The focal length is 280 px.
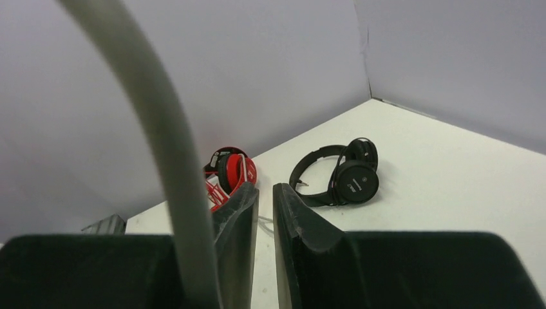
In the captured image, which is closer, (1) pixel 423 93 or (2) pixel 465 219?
(2) pixel 465 219

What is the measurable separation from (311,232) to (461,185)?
44.1 cm

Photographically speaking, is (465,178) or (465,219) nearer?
(465,219)

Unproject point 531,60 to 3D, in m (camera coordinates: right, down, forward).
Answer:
(0.367, -0.132, 0.389)

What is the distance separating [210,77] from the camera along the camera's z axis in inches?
25.19

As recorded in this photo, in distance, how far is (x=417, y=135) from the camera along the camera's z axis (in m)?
0.561

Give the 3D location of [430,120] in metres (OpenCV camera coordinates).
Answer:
(0.340, -0.073, 0.592)

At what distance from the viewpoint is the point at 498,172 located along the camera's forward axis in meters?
0.417

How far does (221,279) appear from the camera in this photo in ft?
0.183

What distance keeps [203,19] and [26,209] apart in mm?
582

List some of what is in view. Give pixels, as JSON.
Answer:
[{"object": "thin grey cable", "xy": [161, 129]}]

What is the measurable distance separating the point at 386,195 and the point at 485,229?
137 millimetres

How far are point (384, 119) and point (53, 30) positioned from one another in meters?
0.707

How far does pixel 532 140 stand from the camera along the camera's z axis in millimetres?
438

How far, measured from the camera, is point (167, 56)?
595 millimetres

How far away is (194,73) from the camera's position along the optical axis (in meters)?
0.626

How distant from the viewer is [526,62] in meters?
0.396

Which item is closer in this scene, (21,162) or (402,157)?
(402,157)
